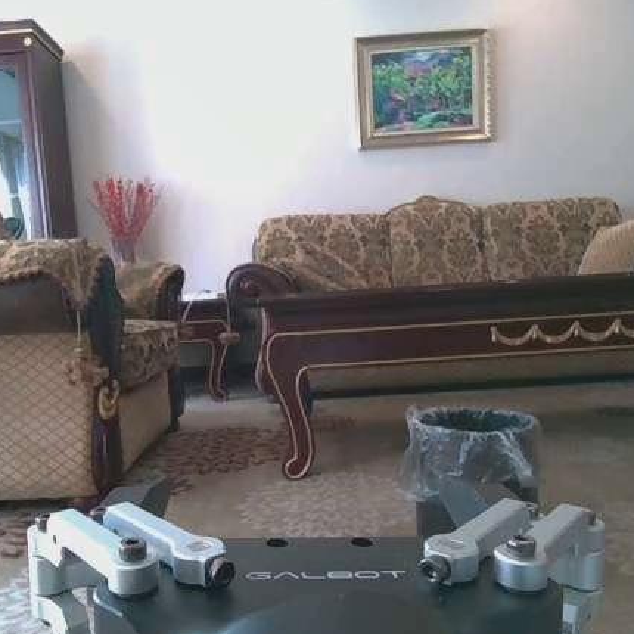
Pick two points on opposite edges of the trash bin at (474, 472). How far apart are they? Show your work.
Real size: about 24.3 cm
Edges: (400, 469), (537, 475)
Apparent size = sqrt((537 - 400)^2 + (475 - 469)^2) = 137 px
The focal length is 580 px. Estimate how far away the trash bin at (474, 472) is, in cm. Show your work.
Depth = focal length * real size / apparent size = 580 * 24.3 / 137 = 102.9 cm
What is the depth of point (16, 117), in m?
3.245
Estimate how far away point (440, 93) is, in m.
3.501
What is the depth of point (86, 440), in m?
1.414
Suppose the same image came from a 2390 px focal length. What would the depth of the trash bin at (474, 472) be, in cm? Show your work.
Depth = focal length * real size / apparent size = 2390 * 24.3 / 137 = 423.9 cm
